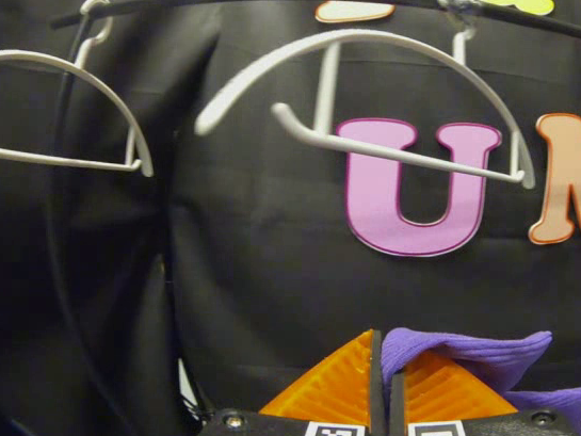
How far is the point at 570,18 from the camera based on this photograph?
1.474 ft

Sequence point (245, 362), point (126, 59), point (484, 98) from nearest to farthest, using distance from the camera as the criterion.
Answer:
point (126, 59) < point (484, 98) < point (245, 362)

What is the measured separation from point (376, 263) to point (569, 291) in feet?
1.35

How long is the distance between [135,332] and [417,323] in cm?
54.0

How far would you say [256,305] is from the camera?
0.63 meters

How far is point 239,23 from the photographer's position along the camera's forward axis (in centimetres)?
60.6

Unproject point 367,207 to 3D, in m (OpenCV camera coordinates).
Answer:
(0.136, -0.021, 0.597)

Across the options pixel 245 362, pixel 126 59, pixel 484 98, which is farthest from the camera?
pixel 245 362

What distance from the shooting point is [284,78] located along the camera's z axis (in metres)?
0.61

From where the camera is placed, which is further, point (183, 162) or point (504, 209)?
point (183, 162)

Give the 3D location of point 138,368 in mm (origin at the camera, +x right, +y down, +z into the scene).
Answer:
(-327, 341, 572)

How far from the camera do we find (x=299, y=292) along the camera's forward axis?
2.023 feet

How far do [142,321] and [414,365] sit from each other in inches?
24.54

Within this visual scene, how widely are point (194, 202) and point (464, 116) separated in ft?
1.75

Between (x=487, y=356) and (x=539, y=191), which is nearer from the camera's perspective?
(x=487, y=356)

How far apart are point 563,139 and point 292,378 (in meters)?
0.75

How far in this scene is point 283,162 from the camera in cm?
62.1

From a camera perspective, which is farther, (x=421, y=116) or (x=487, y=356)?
(x=421, y=116)

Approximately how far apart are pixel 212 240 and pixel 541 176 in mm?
629

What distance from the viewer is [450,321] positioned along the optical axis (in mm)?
571

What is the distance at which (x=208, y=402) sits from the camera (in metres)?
0.67

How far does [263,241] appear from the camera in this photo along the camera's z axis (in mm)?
622

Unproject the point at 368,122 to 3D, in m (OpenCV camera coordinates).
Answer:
(0.138, -0.199, 0.587)
